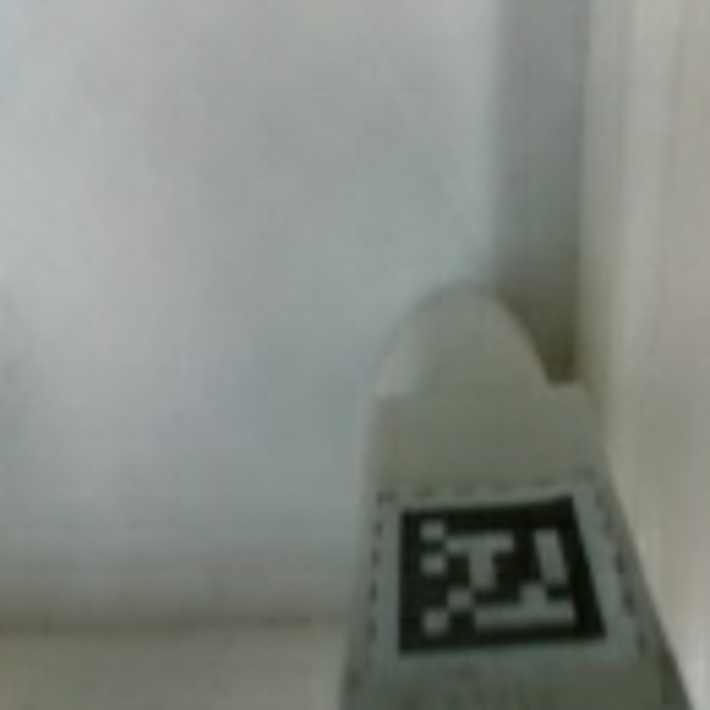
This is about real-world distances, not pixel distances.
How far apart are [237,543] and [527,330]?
55 millimetres

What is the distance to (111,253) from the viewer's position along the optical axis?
0.15 metres

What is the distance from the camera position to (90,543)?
155 mm

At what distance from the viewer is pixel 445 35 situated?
140 millimetres

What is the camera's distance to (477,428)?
0.10 metres

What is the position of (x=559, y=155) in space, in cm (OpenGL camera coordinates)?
(3.4, 1.9, -14.3)

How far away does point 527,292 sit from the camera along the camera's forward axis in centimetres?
14.6

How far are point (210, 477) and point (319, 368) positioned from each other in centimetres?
2.2

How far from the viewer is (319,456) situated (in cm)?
15.2

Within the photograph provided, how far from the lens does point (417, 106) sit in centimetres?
14.2

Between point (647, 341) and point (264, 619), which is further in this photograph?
point (264, 619)

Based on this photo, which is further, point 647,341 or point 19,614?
point 19,614

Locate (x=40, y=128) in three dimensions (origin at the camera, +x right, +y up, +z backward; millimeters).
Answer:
(-49, 20, -143)

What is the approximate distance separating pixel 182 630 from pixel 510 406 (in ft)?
0.25

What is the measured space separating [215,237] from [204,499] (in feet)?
0.09

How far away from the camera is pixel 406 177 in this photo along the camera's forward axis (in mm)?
143

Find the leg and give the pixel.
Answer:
(516, 652)
